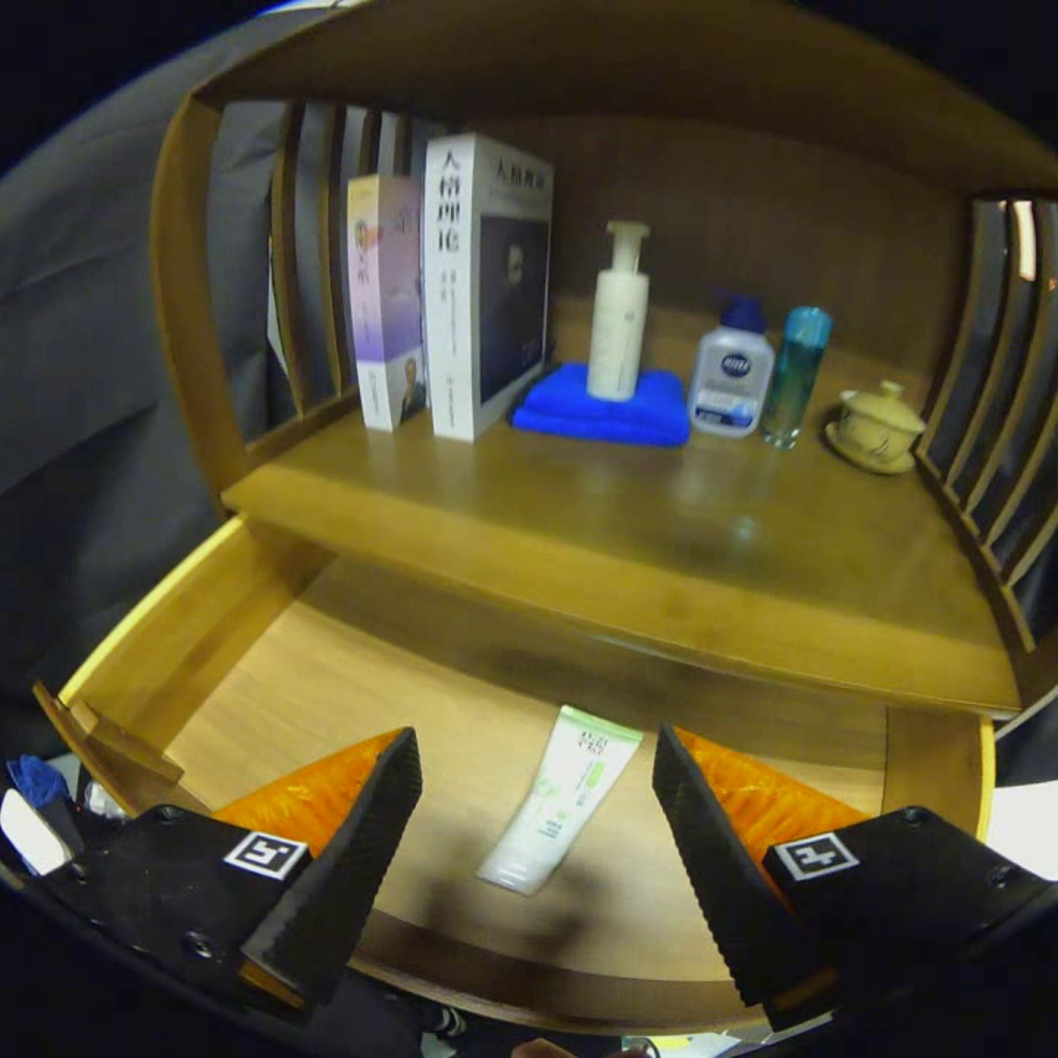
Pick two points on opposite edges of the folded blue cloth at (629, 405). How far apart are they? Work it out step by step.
Physical size ≈ 12.6 cm
Opposite edges: (524, 395), (687, 412)
Size in the image = √((687 - 524)² + (412 - 395)²) = 164 px
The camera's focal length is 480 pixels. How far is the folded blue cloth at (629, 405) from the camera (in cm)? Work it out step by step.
Distance = focal length · physical size / size in the image = 480 · 12.6 / 164 = 36.9 cm
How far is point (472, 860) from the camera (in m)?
0.21
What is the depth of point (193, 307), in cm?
19.5
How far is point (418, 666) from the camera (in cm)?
31.7
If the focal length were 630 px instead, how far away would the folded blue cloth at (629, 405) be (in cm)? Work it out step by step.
Distance = focal length · physical size / size in the image = 630 · 12.6 / 164 = 48.4 cm
